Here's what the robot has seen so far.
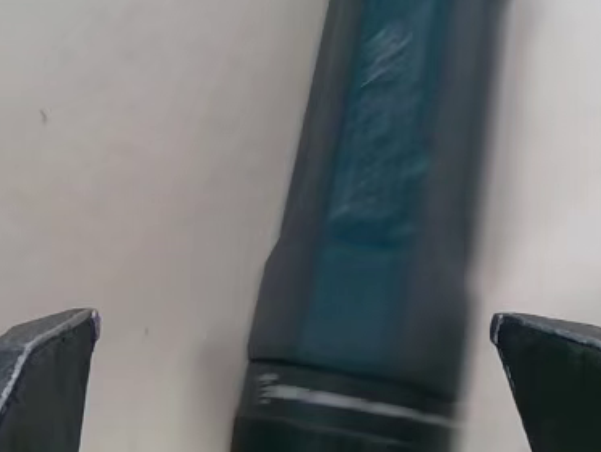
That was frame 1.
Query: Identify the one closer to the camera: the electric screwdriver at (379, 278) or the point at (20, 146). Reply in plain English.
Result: Depth-wise, of the electric screwdriver at (379, 278) and the point at (20, 146), the nearer is the electric screwdriver at (379, 278).
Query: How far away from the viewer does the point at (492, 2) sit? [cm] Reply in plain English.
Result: The camera sees the point at (492, 2) at a depth of 12.7 cm.
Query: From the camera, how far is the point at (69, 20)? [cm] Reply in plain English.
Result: Measured from the camera, the point at (69, 20) is 16.1 cm away.
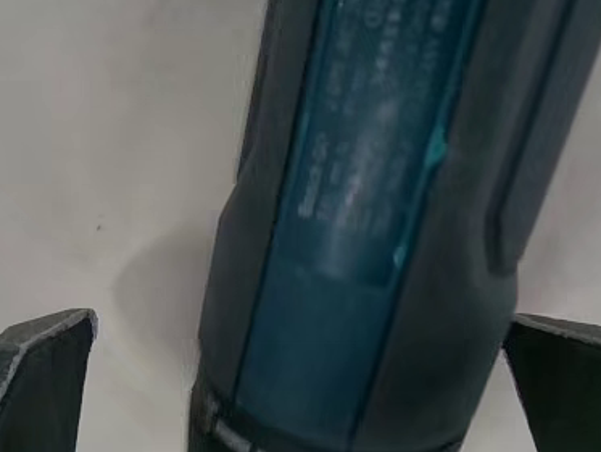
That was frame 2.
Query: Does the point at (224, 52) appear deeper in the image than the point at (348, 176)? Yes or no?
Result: Yes
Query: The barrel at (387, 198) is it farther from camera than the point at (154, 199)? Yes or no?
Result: No
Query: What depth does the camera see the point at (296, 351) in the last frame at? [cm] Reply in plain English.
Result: The point at (296, 351) in the last frame is at a depth of 7.2 cm.
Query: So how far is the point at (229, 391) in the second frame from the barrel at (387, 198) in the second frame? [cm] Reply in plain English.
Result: The distance of the point at (229, 391) in the second frame from the barrel at (387, 198) in the second frame is about 3.2 cm.
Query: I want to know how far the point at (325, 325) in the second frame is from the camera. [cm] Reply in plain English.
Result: The range from the camera to the point at (325, 325) in the second frame is 7.0 cm.
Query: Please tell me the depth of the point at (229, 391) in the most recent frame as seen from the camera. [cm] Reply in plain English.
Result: The camera is separated from the point at (229, 391) in the most recent frame by 7.8 cm.
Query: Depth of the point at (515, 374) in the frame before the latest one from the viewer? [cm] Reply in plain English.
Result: The z-distance from the camera to the point at (515, 374) in the frame before the latest one is 10.1 cm.
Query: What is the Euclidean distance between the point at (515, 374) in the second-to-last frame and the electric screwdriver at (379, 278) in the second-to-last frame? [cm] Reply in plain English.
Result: A straight line from the point at (515, 374) in the second-to-last frame to the electric screwdriver at (379, 278) in the second-to-last frame would be 2.7 cm long.
